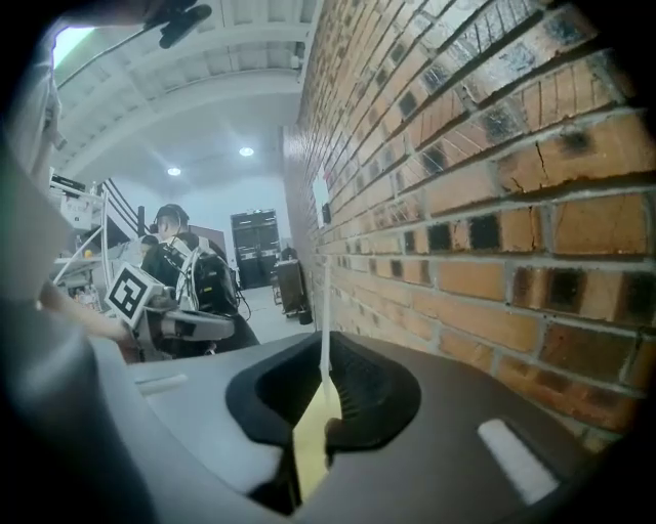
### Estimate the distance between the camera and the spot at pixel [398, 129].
236 millimeters

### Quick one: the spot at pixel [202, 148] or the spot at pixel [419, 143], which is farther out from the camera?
The spot at pixel [202, 148]

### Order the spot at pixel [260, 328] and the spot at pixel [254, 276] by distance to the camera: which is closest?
The spot at pixel [260, 328]

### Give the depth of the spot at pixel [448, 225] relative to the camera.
197 millimeters

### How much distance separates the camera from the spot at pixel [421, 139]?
197 millimeters

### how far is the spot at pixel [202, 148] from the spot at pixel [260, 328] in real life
6151 millimeters

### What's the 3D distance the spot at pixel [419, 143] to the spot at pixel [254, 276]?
6131 millimeters

